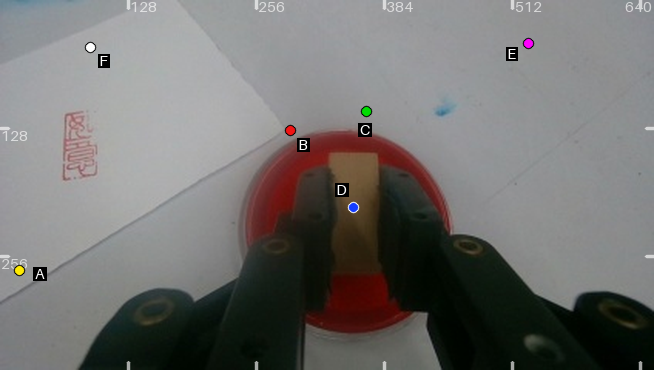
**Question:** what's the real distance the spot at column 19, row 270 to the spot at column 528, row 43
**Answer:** 25.6 centimeters.

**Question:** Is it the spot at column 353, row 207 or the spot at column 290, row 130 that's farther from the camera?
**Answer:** The spot at column 290, row 130.

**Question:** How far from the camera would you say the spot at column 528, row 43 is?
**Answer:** 18.5 centimeters.

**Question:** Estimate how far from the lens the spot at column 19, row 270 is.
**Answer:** 11.9 centimeters.

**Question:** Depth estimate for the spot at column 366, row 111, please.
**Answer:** 15.8 centimeters.

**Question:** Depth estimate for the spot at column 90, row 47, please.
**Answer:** 15.5 centimeters.

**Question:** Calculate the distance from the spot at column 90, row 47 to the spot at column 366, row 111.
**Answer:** 13.3 centimeters.

